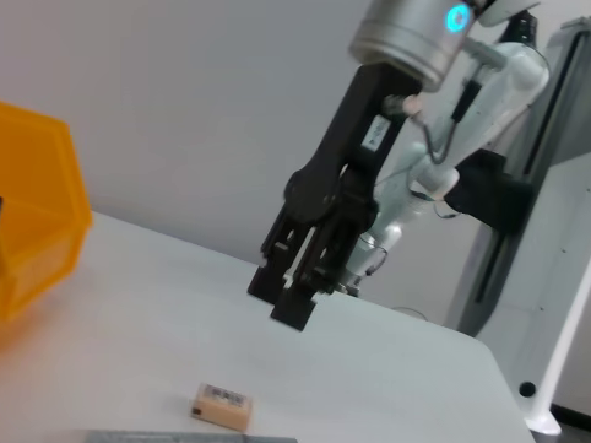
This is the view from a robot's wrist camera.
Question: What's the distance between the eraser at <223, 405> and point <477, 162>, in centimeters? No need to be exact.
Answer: 164 cm

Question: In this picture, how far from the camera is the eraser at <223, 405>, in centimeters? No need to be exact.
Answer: 41 cm

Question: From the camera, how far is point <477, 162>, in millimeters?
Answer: 1953 mm

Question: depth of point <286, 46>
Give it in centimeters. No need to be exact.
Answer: 76 cm

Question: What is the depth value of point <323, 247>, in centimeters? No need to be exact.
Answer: 52 cm

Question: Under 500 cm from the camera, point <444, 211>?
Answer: yes

